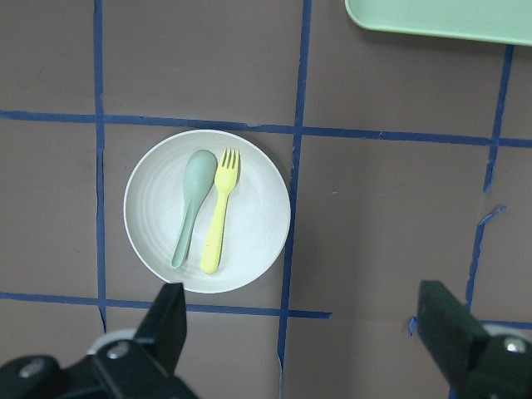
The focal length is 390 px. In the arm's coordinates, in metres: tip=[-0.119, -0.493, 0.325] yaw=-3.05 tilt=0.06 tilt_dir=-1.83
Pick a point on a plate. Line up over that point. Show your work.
Plate: at (258, 215)
Spot straight below the gripper: (283, 191)
Error right in the picture ≈ -0.031 m
Error up in the picture ≈ -0.032 m
Picture right, in the arm's axes = (cos(yaw), sin(yaw)) = (cos(-3.05), sin(-3.05)) = (-0.996, -0.091)
Picture up, in the arm's axes = (-sin(yaw), cos(yaw)) = (0.091, -0.996)
Move = error right × picture right + error up × picture up = -0.031 × (-0.996, -0.091) + (-0.032) × (0.091, -0.996) = (0.028, 0.035) m
New position = tip + move = (-0.119, -0.493) + (0.028, 0.035) = (-0.091, -0.458) m
Distance to move = √(0.028² + 0.035²) = 0.045 m
Lined up before the move (within 0.02 m)? 0.045 ≥ 0.02, so no
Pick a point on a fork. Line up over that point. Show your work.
Fork: at (217, 220)
Spot straight below the gripper: (283, 191)
Error right in the picture ≈ -0.082 m
Error up in the picture ≈ -0.036 m
Picture right, in the arm's axes = (cos(yaw), sin(yaw)) = (cos(-3.05), sin(-3.05)) = (-0.996, -0.091)
Picture up, in the arm's axes = (-sin(yaw), cos(yaw)) = (0.091, -0.996)
Move = error right × picture right + error up × picture up = -0.082 × (-0.996, -0.091) + (-0.036) × (0.091, -0.996) = (0.078, 0.043) m
New position = tip + move = (-0.119, -0.493) + (0.078, 0.043) = (-0.041, -0.450) m
Distance to move = √(0.078² + 0.043²) = 0.089 m
Lined up before the move (within 0.02 m)? 0.089 ≥ 0.02, so no
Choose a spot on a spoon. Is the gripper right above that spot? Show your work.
Spoon: at (194, 199)
Spot straight below the gripper: (283, 191)
Error right in the picture ≈ -0.107 m
Error up in the picture ≈ -0.008 m
Picture right, in the arm's axes = (cos(yaw), sin(yaw)) = (cos(-3.05), sin(-3.05)) = (-0.996, -0.091)
Picture up, in the arm's axes = (-sin(yaw), cos(yaw)) = (0.091, -0.996)
Move = error right × picture right + error up × picture up = -0.107 × (-0.996, -0.091) + (-0.008) × (0.091, -0.996) = (0.106, 0.018) m
New position = tip + move = (-0.119, -0.493) + (0.106, 0.018) = (-0.013, -0.475) m
Distance to move = √(0.106² + 0.018²) = 0.108 m
Lined up (within 0.02 m)? 0.108 ≥ 0.02, so no
